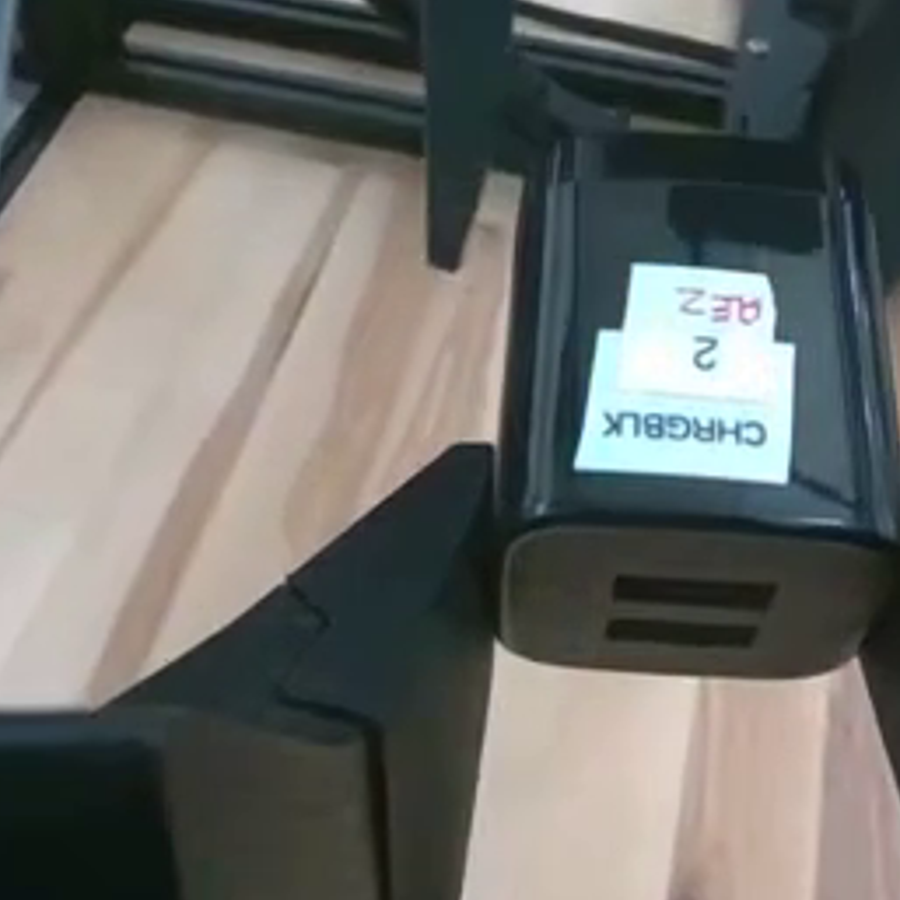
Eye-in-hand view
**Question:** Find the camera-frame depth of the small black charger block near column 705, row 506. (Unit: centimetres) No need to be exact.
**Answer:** 8 centimetres

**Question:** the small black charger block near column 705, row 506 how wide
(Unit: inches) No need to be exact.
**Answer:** 1 inch

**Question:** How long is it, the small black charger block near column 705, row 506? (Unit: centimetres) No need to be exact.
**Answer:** 5 centimetres

